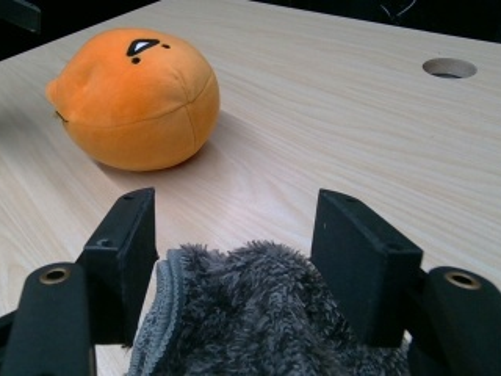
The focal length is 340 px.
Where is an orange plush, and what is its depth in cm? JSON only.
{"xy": [133, 93], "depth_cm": 23.4}
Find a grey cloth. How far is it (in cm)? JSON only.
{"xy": [245, 317], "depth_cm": 13.0}
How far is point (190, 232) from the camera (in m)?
0.246
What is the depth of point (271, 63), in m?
0.426
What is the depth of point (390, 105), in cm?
32.5
